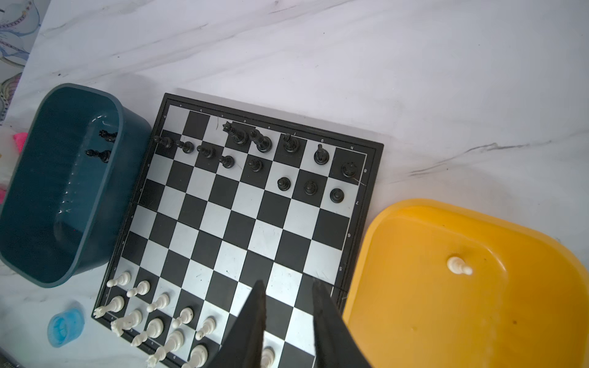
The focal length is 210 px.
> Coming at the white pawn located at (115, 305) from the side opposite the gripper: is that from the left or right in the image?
Left.
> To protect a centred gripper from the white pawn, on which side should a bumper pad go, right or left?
Left.
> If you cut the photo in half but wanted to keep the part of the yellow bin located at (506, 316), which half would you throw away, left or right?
Left.
